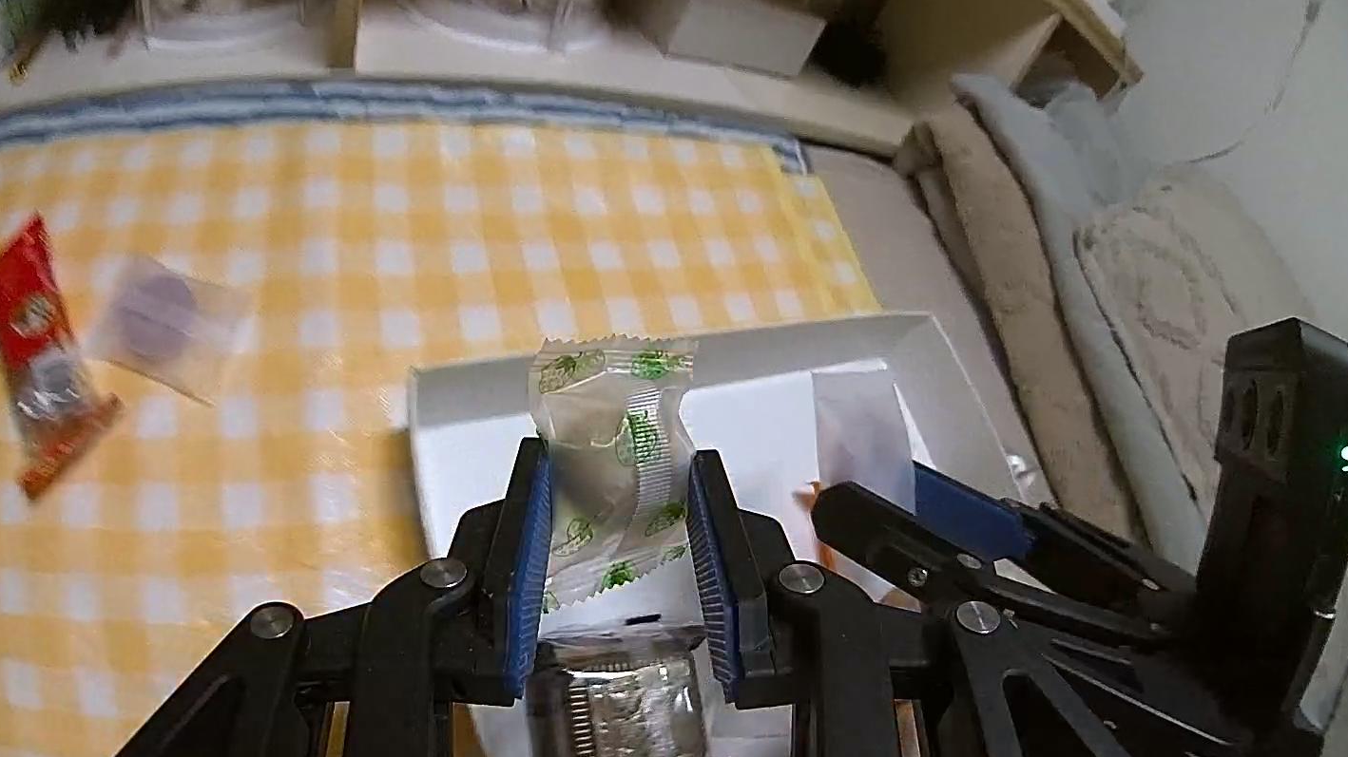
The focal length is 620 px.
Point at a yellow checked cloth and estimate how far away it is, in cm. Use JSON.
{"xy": [418, 221], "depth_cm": 31.0}
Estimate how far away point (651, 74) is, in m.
0.483
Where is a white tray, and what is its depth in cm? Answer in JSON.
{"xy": [746, 406], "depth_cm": 32.8}
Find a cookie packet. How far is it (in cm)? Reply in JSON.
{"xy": [604, 402], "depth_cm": 12.8}
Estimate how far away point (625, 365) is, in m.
0.131
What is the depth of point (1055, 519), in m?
0.167
